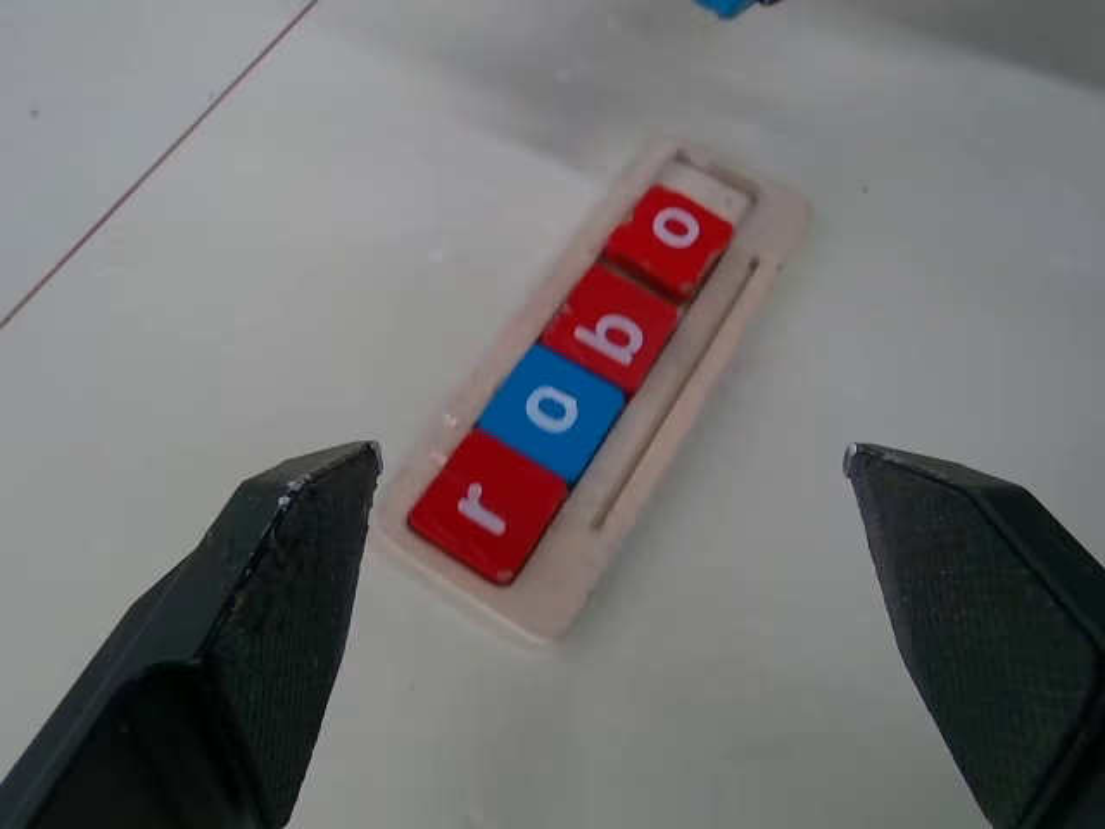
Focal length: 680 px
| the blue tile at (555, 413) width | 31 millimeters |
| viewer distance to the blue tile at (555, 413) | 190 millimeters |
